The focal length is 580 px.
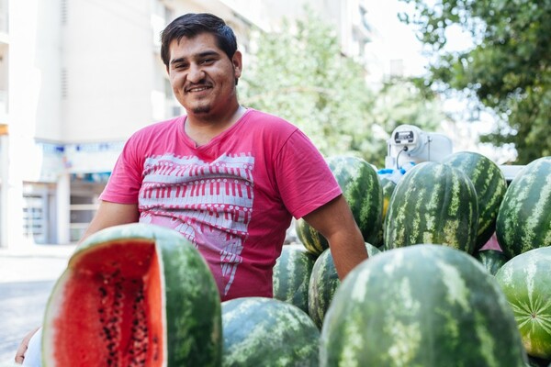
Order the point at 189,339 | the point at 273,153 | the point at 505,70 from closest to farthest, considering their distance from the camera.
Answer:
the point at 189,339
the point at 273,153
the point at 505,70

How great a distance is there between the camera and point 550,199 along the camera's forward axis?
2162mm

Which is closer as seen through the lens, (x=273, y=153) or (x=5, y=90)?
(x=273, y=153)

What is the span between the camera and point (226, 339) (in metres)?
1.23

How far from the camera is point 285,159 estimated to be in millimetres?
2033

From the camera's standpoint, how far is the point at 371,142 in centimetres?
2336

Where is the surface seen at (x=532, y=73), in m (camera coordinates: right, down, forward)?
(3.42, -1.46, 7.79)

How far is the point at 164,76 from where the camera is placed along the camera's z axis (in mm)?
20391

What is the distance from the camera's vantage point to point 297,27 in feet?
71.0

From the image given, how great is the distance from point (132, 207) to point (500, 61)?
6.97 meters

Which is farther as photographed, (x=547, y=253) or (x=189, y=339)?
(x=547, y=253)

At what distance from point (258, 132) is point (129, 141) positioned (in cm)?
53

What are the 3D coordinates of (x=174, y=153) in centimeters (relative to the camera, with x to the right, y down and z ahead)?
(-36, -11, 210)

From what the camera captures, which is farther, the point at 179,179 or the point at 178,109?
the point at 178,109

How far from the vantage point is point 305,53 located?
20375 millimetres

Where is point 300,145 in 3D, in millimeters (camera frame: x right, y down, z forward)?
(90, -135, 2072)

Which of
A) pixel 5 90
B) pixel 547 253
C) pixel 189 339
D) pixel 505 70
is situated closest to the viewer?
pixel 189 339

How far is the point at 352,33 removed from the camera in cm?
4022

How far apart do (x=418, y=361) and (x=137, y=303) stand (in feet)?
1.82

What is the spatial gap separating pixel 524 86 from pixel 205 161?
800 cm

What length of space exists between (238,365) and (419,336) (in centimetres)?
44

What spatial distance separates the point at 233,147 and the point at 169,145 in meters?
0.26

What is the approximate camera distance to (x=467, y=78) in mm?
8547
